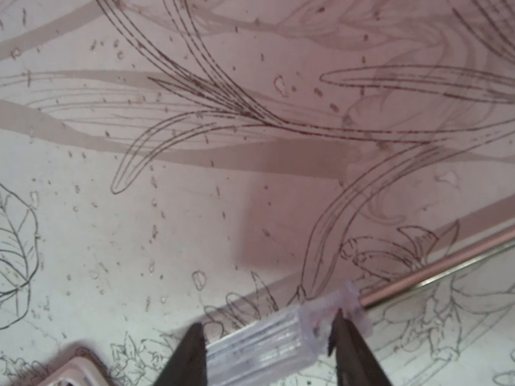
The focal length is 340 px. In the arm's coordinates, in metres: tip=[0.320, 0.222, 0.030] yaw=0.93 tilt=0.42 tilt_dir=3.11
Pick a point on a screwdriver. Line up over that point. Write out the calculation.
Screwdriver: at (254, 355)
Spot straight below the gripper: (281, 300)
Gap right in the picture ~ -0.008 m
Gap up in the picture ~ -0.016 m
Picture right, in the arm's axes = (cos(yaw), sin(yaw)) = (cos(0.93), sin(0.93)) = (0.598, 0.802)
Picture up, in the arm's axes = (-sin(yaw), cos(yaw)) = (-0.802, 0.598)
Move = gap right * picture right + gap up * picture up = -0.008 * (0.598, 0.802) + (-0.016) * (-0.802, 0.598) = (0.008, -0.016) m
New position = tip + move = (0.320, 0.222) + (0.008, -0.016) = (0.328, 0.206) m
Length of the move = sqrt(0.008**2 + (-0.016)**2) = 0.018 m
Already lined up (within 0.02 m)? 0.018 < 0.02, so yes
